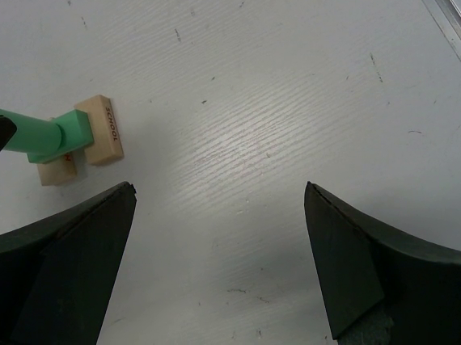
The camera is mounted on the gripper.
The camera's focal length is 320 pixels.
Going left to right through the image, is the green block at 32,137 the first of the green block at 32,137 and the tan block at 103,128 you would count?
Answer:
yes
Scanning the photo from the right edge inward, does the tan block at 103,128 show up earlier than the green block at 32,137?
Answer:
yes
